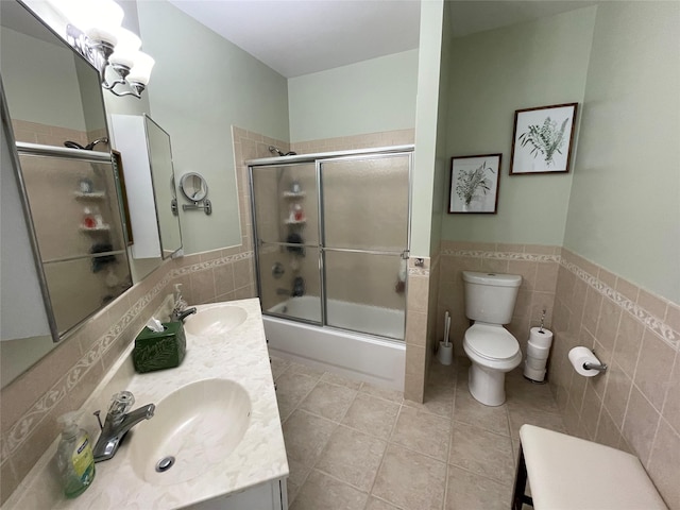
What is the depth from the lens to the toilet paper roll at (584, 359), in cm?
129.7
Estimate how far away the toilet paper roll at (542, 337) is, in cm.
192.3
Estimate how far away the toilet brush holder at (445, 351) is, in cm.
225.2
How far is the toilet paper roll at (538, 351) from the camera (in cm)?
193.8
